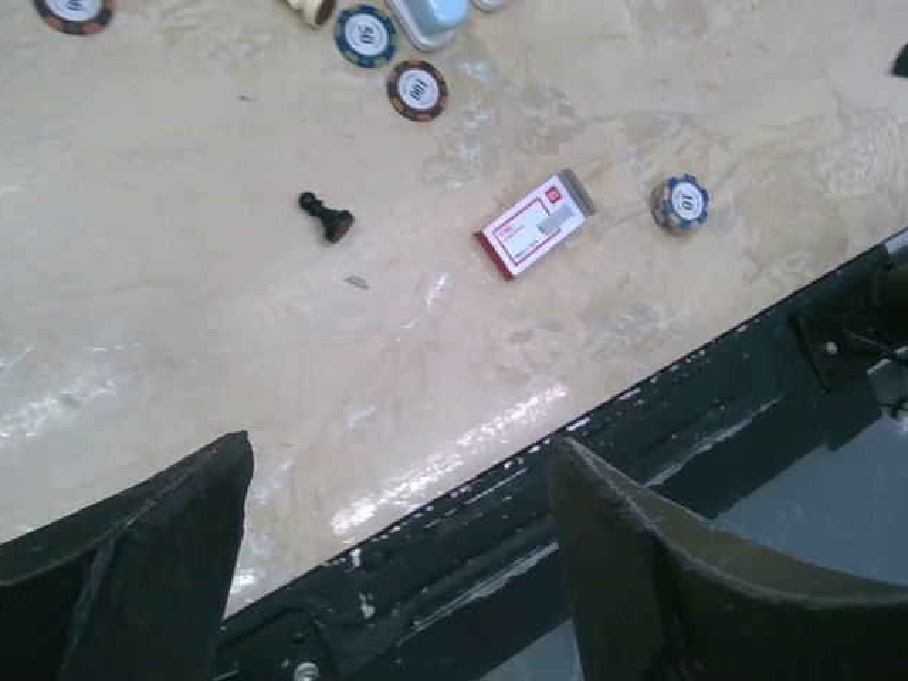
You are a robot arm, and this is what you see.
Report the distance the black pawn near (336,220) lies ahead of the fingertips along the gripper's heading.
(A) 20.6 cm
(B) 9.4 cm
A
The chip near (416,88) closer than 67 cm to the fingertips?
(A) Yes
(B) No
A
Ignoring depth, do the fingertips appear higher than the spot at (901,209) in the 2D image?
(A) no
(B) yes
A
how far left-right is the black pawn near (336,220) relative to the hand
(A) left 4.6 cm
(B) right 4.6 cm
A
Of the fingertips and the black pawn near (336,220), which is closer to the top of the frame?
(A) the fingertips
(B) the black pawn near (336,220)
B
